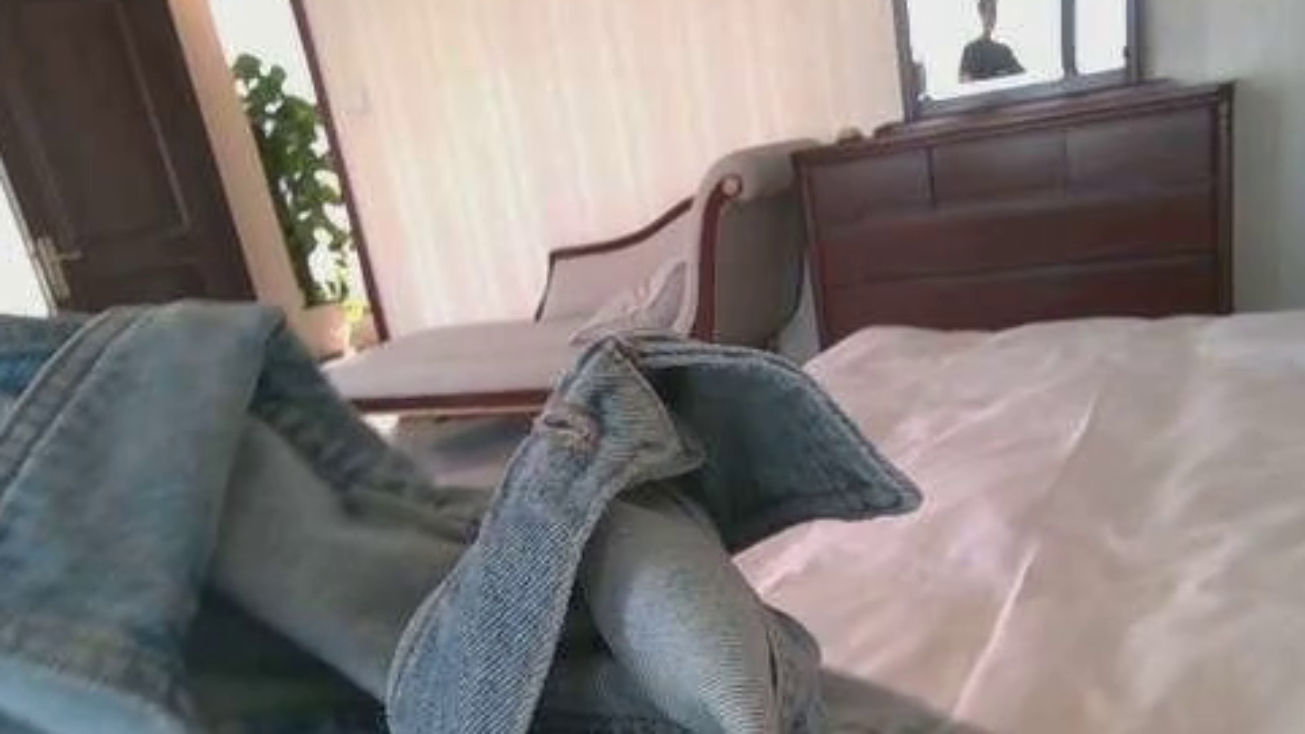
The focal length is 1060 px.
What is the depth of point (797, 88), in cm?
355.8
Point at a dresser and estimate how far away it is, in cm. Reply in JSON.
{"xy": [1059, 209], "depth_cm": 287.9}
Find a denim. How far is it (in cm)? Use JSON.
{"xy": [66, 670], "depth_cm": 23.9}
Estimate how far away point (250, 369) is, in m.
0.297
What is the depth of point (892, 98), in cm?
343.3
